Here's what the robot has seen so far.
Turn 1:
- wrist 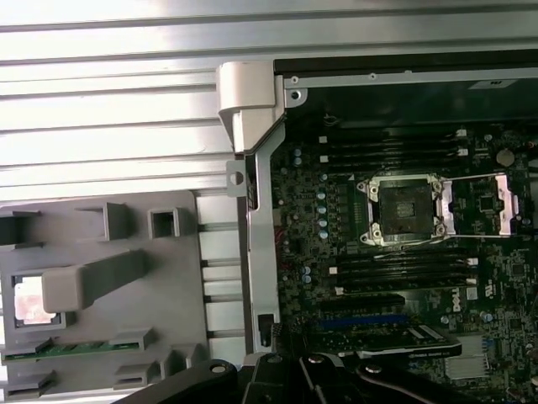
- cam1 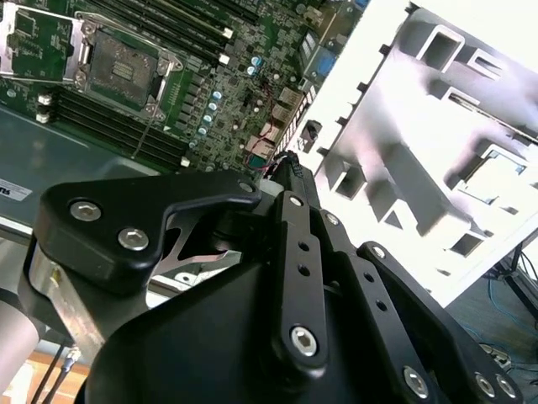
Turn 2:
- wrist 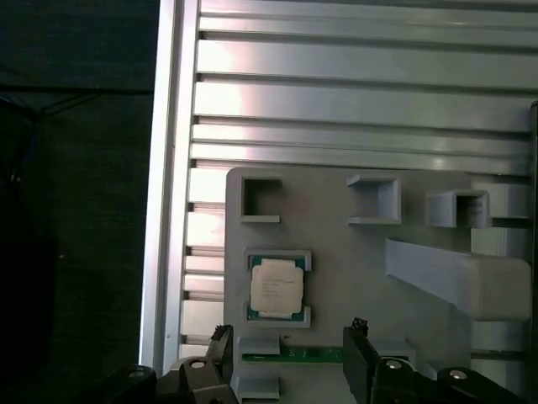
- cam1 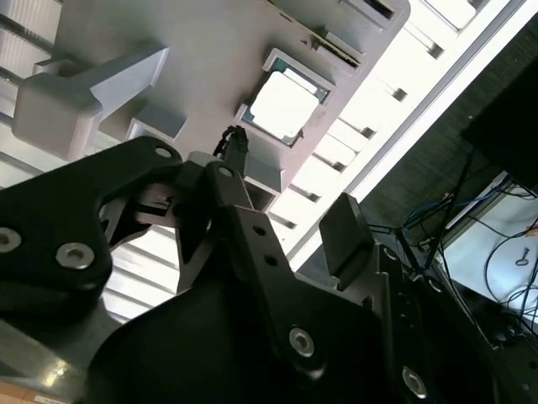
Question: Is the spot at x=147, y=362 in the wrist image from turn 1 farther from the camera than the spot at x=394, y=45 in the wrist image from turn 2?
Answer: yes

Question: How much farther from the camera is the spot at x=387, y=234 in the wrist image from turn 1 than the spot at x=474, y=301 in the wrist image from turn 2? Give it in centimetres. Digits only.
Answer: 20.1

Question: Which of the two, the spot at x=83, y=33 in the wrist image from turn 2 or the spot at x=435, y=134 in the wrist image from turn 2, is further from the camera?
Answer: spot at x=83, y=33 in the wrist image from turn 2

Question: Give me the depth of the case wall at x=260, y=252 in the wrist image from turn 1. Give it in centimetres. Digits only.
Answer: 20.4

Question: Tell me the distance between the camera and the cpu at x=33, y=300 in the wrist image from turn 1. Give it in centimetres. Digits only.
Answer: 34.6

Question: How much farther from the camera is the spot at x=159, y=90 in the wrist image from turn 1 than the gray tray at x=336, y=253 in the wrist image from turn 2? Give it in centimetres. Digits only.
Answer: 8.3

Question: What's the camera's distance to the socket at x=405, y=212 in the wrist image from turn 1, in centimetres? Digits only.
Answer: 35.7

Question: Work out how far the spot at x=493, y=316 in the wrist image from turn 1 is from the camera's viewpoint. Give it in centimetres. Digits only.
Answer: 35.8

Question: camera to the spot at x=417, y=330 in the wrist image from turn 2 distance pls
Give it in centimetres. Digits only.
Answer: 29.1

